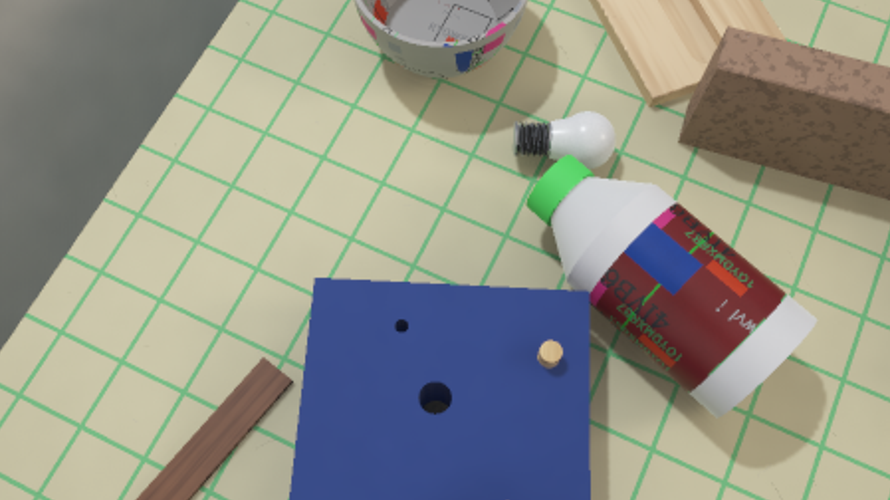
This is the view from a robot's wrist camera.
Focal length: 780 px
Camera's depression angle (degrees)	66°
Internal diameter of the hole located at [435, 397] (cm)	1.3 centimeters
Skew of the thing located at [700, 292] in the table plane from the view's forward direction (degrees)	45°
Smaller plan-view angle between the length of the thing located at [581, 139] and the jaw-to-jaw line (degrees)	3°
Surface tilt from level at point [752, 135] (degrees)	90°
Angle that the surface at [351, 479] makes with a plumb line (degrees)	90°
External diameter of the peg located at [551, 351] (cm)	0.9 centimeters
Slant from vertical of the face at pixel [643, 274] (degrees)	56°
